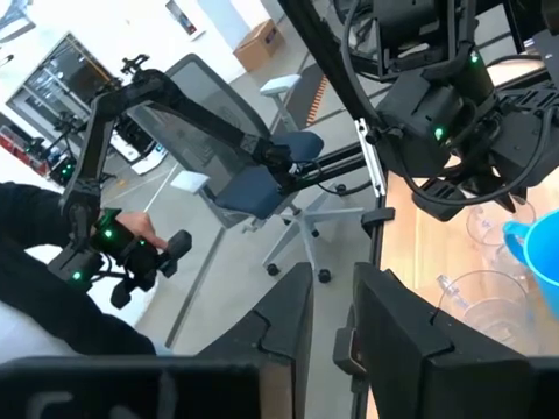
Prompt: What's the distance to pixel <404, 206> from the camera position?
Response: ~63.8 cm

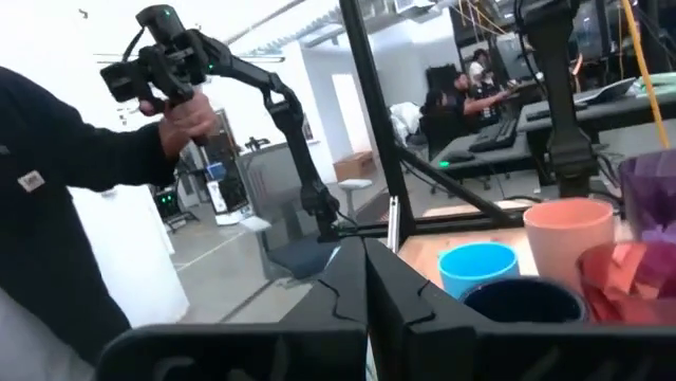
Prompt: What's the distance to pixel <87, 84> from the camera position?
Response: ~256.1 cm

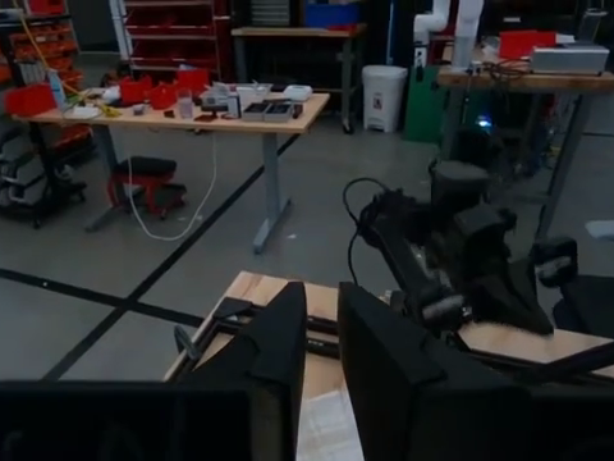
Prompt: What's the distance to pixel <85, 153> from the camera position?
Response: ~379.6 cm

